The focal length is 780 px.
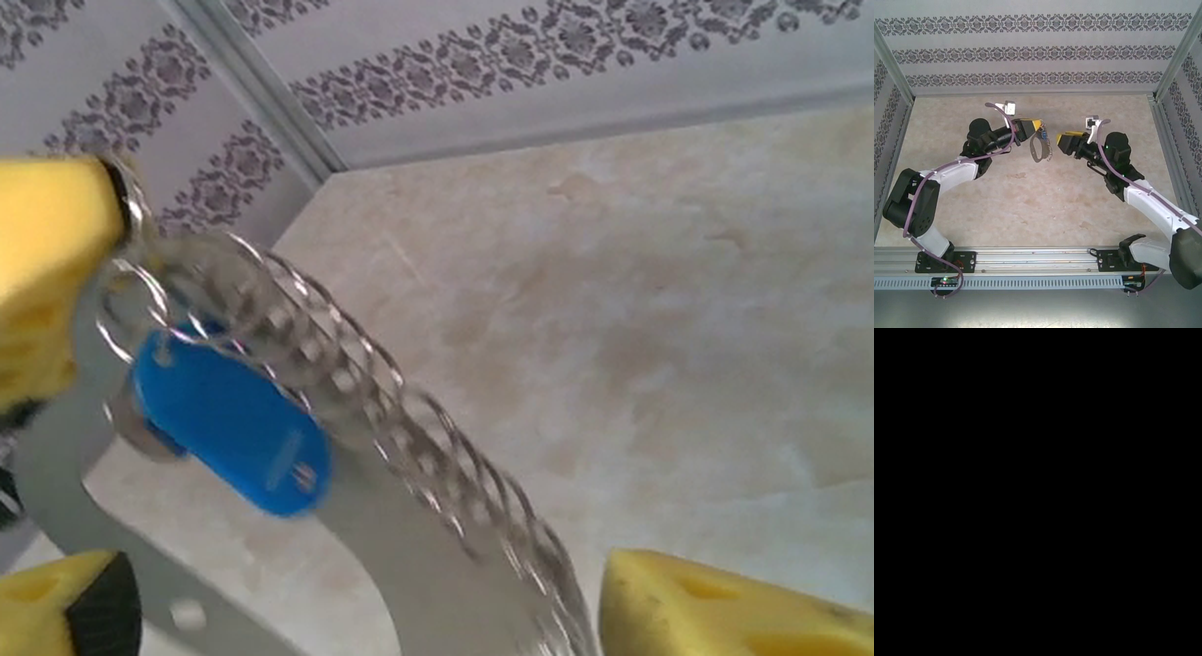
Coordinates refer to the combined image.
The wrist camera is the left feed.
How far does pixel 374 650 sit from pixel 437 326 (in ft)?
0.777

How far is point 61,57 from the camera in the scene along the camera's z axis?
0.715 m

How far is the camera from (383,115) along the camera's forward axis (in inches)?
31.69

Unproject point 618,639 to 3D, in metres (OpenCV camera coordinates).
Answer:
(0.021, 0.035, 0.091)

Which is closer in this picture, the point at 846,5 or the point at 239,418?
the point at 239,418

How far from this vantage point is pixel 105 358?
14.9 centimetres

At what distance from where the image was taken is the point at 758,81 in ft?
1.825

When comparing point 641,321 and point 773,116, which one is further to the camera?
point 773,116

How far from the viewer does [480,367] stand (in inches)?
20.14

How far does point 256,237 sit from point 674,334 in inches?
22.14

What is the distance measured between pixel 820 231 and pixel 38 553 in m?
0.661

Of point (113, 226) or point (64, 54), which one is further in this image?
point (64, 54)

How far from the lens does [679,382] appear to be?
0.419 metres

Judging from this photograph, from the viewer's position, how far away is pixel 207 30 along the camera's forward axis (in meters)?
0.803

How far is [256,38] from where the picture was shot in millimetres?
811

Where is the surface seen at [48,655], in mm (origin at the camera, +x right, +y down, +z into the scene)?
(-36, 30, 68)

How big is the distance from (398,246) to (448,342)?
166 millimetres
